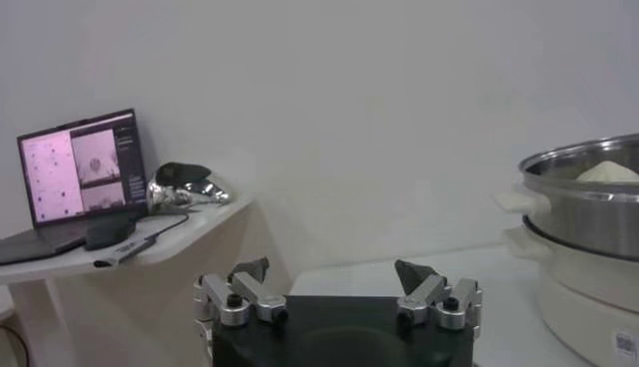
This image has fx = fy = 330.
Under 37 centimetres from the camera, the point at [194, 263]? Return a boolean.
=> false
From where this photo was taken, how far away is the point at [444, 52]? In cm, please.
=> That's 66.4 centimetres.
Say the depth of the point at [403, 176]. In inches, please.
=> That's 28.4 inches.
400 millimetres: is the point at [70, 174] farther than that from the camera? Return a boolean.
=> true
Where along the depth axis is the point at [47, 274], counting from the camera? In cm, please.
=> 49.8 centimetres from the camera.
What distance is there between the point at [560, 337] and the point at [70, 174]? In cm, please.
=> Close to 104.5 centimetres.
